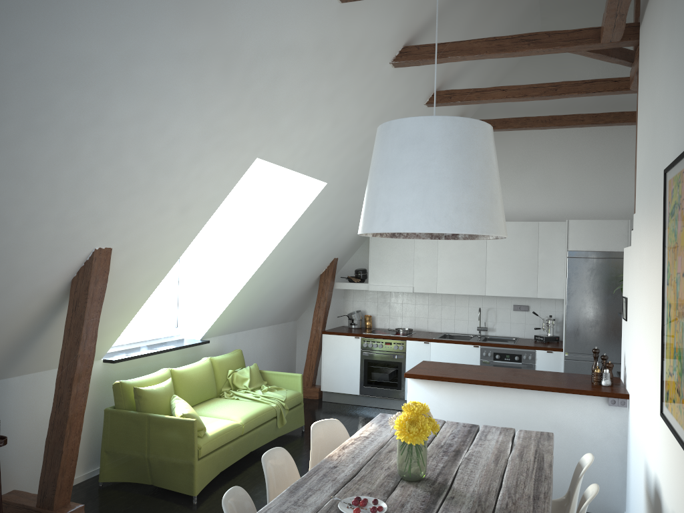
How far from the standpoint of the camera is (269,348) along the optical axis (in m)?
7.79

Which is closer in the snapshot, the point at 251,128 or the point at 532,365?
the point at 251,128

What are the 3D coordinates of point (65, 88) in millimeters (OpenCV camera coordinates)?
(-1278, -775, 2733)

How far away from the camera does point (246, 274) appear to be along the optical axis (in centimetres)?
610

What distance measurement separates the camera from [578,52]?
4.63m

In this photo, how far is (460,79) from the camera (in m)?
6.49

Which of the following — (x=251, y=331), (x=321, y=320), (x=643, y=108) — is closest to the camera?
(x=643, y=108)

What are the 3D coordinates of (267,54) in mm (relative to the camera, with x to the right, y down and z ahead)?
(-460, -1249, 3662)

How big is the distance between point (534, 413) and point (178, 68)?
353cm

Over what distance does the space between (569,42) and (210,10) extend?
2.79m

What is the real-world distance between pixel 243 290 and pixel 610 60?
3.99 m

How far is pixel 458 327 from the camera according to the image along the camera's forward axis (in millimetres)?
7788

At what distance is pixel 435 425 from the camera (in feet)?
9.22

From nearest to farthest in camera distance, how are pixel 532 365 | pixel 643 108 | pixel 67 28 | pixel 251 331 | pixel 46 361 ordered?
pixel 67 28 → pixel 643 108 → pixel 46 361 → pixel 532 365 → pixel 251 331

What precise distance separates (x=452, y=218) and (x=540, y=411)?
8.88 ft

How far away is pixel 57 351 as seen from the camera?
4.32 meters

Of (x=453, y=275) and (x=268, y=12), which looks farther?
(x=453, y=275)

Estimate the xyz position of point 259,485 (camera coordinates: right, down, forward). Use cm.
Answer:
(-67, 184, 478)

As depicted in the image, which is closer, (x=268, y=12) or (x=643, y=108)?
(x=268, y=12)

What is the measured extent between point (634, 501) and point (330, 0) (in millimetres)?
3790

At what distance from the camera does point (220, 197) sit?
4.48 metres

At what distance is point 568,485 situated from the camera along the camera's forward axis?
4.48 meters

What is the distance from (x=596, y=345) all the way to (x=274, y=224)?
12.3ft
